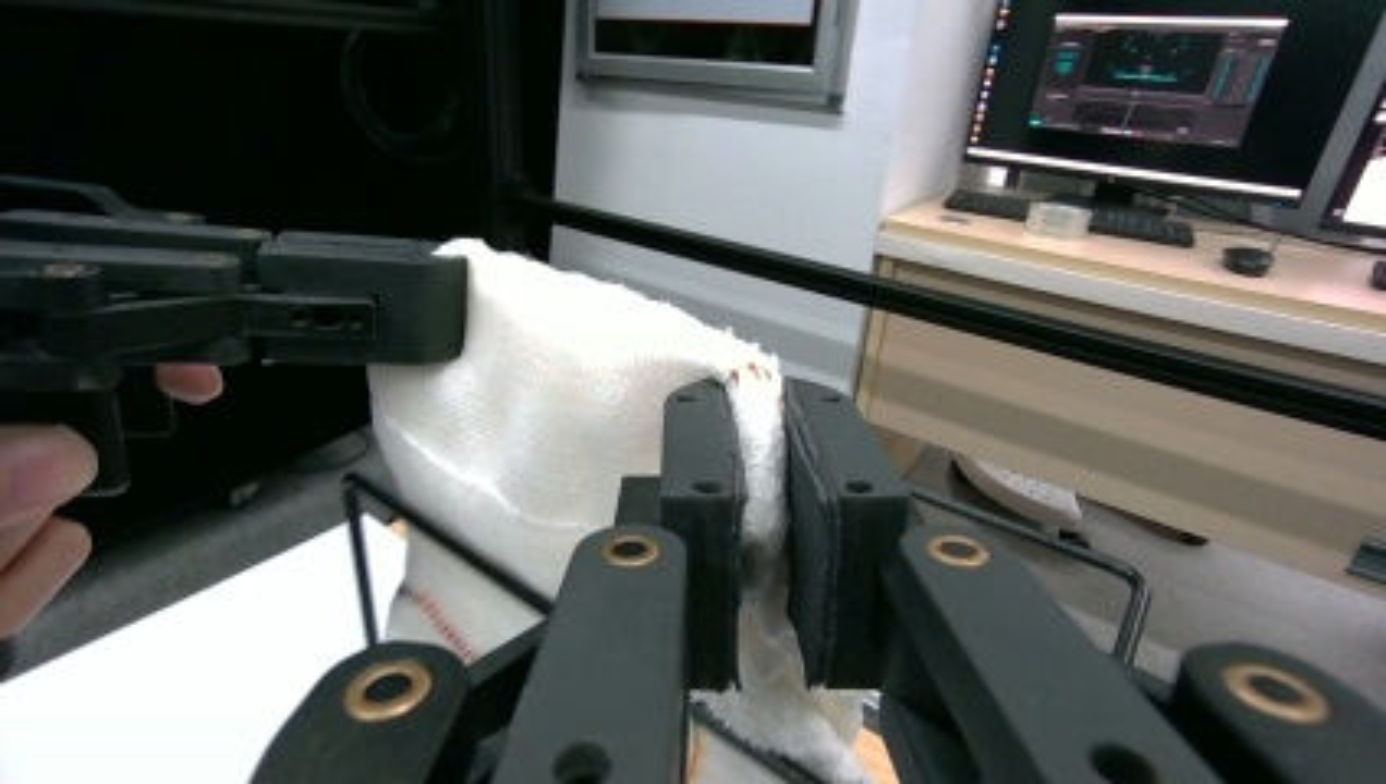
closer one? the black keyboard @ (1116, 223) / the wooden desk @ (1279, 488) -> the wooden desk
